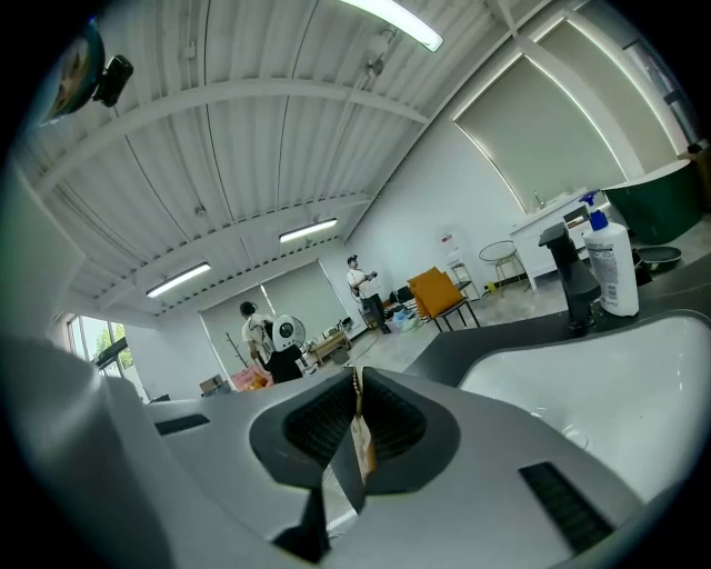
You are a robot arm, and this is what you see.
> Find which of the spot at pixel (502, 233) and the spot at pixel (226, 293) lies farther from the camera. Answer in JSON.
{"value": "spot at pixel (226, 293)"}
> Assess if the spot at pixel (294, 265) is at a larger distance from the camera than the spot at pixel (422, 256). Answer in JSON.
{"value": true}
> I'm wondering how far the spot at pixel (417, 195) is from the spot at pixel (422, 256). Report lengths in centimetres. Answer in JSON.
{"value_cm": 121}
